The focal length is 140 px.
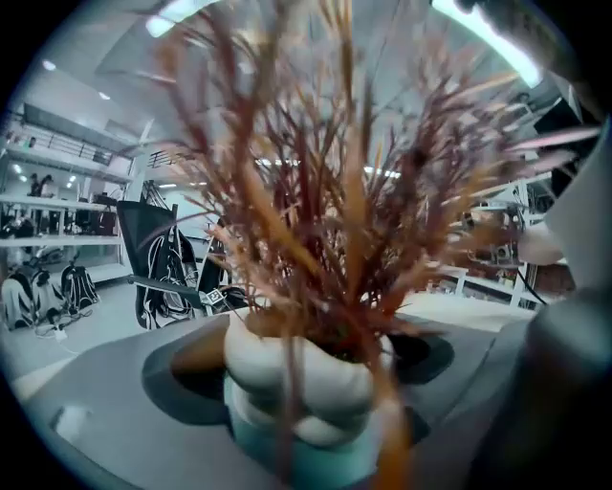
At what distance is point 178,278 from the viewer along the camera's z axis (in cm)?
50.5

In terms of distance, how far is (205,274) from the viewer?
57.6 cm

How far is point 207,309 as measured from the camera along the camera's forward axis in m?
0.517

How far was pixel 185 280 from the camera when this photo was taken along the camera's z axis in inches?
20.70
